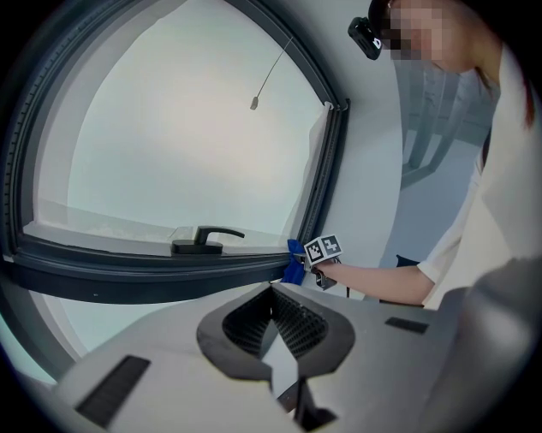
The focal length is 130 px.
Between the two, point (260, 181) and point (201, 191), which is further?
point (260, 181)

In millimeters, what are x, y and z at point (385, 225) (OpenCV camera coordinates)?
(401, 31, 366)

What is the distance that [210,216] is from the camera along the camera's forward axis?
297 mm

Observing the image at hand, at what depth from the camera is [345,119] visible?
0.501 metres

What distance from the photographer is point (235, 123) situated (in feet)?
0.884

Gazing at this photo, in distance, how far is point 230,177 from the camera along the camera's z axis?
307mm

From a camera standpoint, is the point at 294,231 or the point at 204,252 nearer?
the point at 204,252

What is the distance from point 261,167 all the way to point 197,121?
20.2 cm

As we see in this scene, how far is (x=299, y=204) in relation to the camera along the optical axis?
0.519 m

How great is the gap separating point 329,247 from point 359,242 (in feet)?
0.606

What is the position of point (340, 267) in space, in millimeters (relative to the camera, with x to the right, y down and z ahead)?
(195, 143, 324)

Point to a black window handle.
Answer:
(201,240)

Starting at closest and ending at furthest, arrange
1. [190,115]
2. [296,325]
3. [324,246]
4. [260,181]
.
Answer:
[296,325]
[190,115]
[324,246]
[260,181]

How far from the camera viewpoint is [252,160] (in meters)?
0.333

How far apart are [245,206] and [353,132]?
0.600 meters

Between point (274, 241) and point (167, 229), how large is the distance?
0.359 metres

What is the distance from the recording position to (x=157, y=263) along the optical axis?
0.182 meters

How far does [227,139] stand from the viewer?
271 mm

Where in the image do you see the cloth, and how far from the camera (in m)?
(294, 263), 0.478 m
